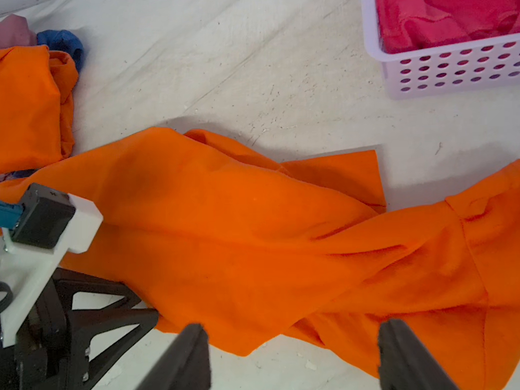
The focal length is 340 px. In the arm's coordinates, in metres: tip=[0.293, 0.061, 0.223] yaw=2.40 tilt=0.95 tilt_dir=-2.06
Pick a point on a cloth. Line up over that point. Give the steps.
Cloth: pixel (261, 249)
Going straight down, the gripper lands at: (372, 328)
Offset right in the picture ≈ -0.092 m
Offset up in the picture ≈ 0.059 m
Picture right, in the arm's axes = (cos(yaw), sin(yaw)) = (cos(2.40), sin(2.40)) = (-0.737, 0.675)
Picture up, in the arm's axes = (-sin(yaw), cos(yaw)) = (-0.675, -0.737)
Move = offset right × picture right + offset up × picture up = -0.092 × (-0.737, 0.675) + 0.059 × (-0.675, -0.737) = (0.028, -0.106) m
Goal = tip + move = (0.293, 0.061) + (0.028, -0.106) = (0.321, -0.045) m
Length of the move = √(0.028² + (-0.106)²) = 0.110 m
Lined up to begin with (within 0.02 m)? 0.110 ≥ 0.02, so no
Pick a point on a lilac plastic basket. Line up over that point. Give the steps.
Lilac plastic basket: pixel (508, 61)
Going straight down, the gripper lands at: (372, 328)
Offset right in the picture ≈ 0.128 m
Offset up in the picture ≈ 0.183 m
Picture right, in the arm's axes = (cos(yaw), sin(yaw)) = (cos(2.40), sin(2.40)) = (-0.737, 0.675)
Picture up, in the arm's axes = (-sin(yaw), cos(yaw)) = (-0.675, -0.737)
Move = offset right × picture right + offset up × picture up = 0.128 × (-0.737, 0.675) + 0.183 × (-0.675, -0.737) = (-0.218, -0.048) m
Goal = tip + move = (0.293, 0.061) + (-0.218, -0.048) = (0.075, 0.013) m
Length of the move = √((-0.218)² + (-0.048)²) = 0.223 m
Lined up to begin with (within 0.02 m)? 0.223 ≥ 0.02, so no
